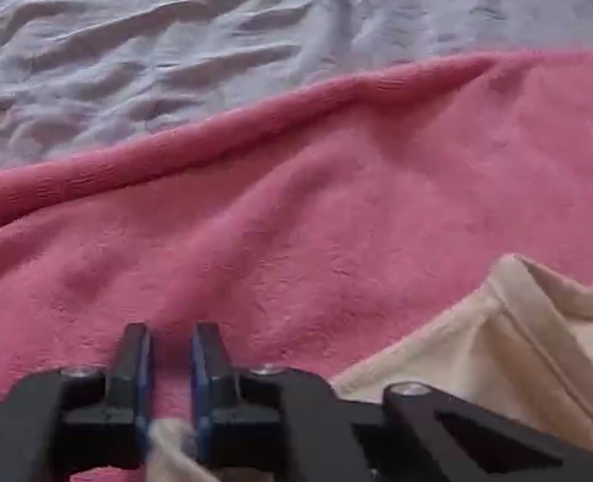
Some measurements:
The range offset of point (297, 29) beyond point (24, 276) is 96 mm.
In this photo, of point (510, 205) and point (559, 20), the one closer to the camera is point (510, 205).
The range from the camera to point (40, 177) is 193 mm.
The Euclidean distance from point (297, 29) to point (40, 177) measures 131 mm.
